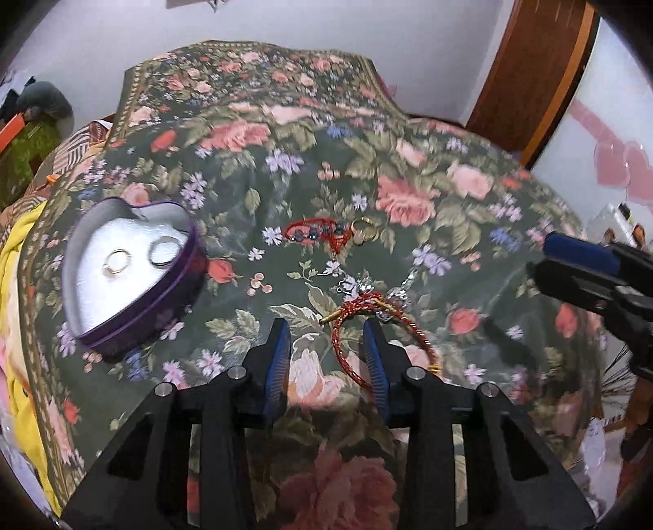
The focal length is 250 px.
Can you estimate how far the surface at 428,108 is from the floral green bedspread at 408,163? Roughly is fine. 79 in
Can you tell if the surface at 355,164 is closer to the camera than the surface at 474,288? no
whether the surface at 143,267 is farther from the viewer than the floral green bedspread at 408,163 no
